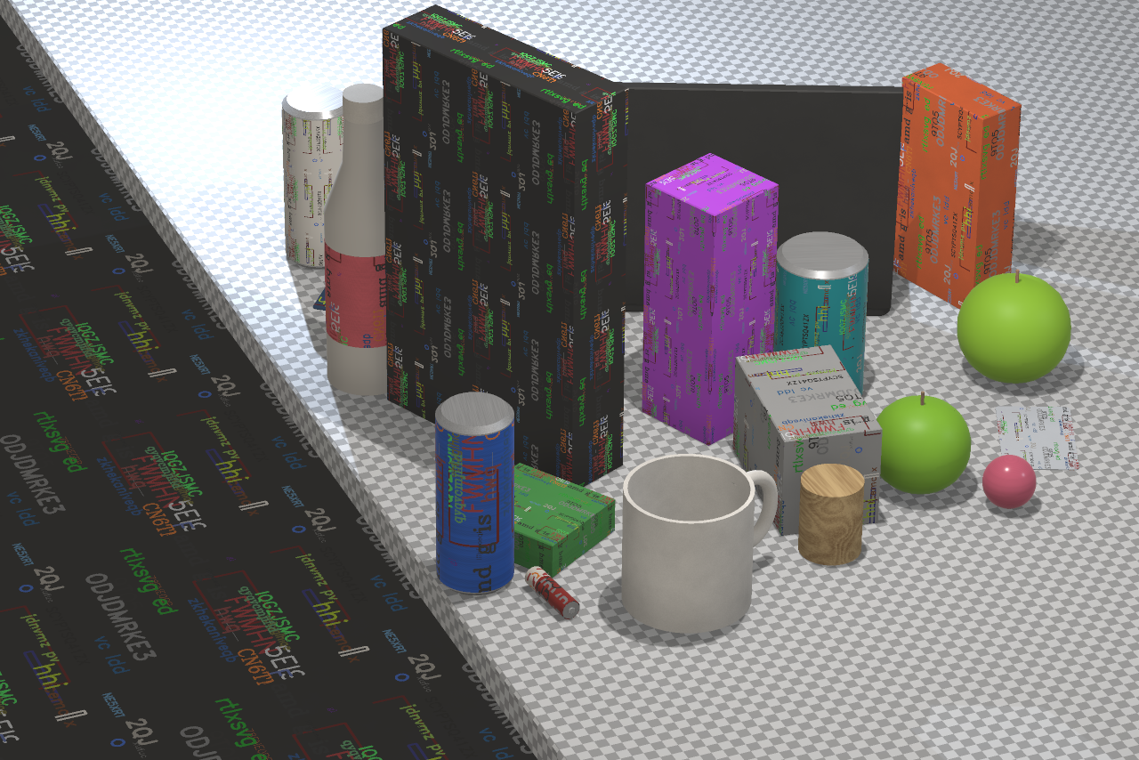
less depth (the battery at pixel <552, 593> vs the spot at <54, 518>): The battery at pixel <552, 593>
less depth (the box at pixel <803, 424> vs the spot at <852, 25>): The box at pixel <803, 424>
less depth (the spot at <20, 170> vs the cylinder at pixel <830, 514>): The cylinder at pixel <830, 514>
